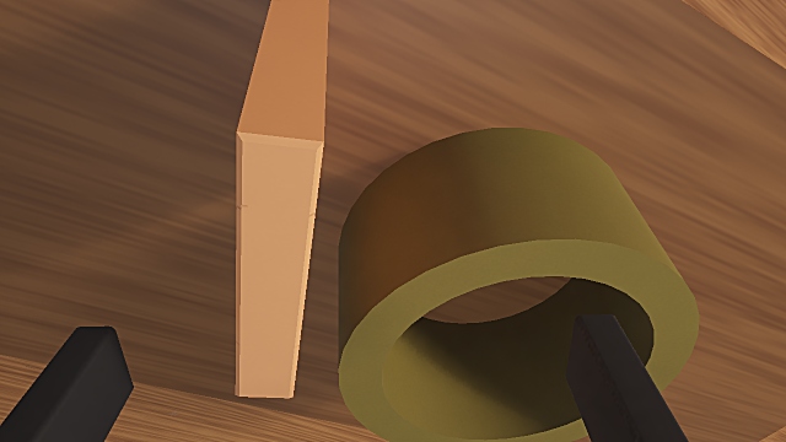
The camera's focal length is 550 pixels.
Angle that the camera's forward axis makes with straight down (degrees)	41
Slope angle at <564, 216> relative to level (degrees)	90
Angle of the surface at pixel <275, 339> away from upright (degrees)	90
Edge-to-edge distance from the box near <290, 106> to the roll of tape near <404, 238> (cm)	1.8
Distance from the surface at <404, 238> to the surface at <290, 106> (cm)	6.9
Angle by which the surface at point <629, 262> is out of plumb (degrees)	90
